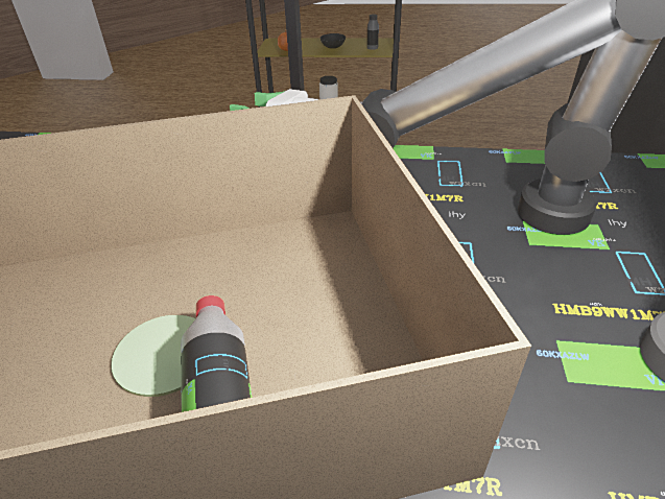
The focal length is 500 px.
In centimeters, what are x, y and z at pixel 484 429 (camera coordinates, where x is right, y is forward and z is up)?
(11.0, 36.2, -13.1)

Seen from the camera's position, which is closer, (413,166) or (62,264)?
(62,264)

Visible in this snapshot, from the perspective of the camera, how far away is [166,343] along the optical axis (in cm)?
52.3

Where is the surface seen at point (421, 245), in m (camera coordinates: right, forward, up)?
(0.080, 0.453, 0.003)

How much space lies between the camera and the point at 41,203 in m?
0.590

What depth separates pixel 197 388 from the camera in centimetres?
41.2

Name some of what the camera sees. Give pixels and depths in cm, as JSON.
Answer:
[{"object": "coaster", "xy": [151, 357], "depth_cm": 50.9}]

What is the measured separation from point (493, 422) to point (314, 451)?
131mm

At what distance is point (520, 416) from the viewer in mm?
459

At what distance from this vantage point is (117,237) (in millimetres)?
645

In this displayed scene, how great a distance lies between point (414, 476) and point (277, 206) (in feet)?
1.305

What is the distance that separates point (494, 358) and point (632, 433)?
23.5 centimetres

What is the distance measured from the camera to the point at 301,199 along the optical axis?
67.7 cm

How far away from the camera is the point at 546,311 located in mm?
557

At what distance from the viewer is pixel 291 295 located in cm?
58.0

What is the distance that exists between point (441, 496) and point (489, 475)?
0.151 feet

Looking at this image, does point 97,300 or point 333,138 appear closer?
point 97,300
